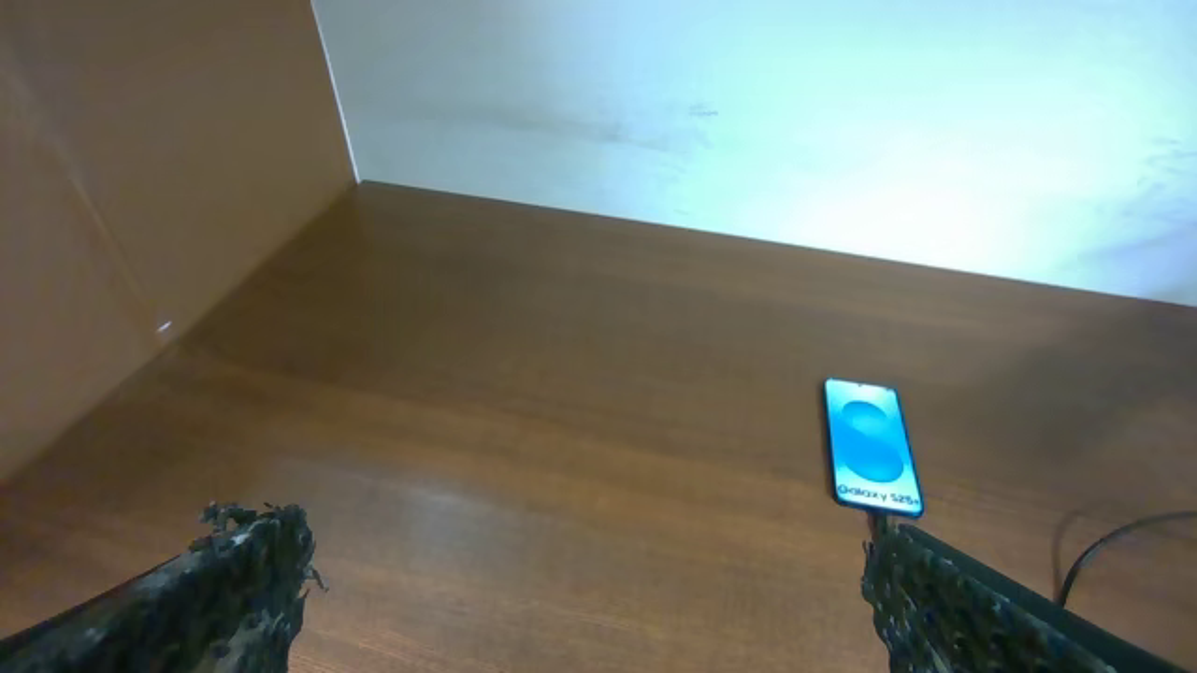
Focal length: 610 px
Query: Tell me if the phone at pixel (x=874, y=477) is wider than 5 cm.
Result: Yes
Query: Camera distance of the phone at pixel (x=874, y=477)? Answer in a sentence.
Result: The distance from the camera to the phone at pixel (x=874, y=477) is 55.1 cm.
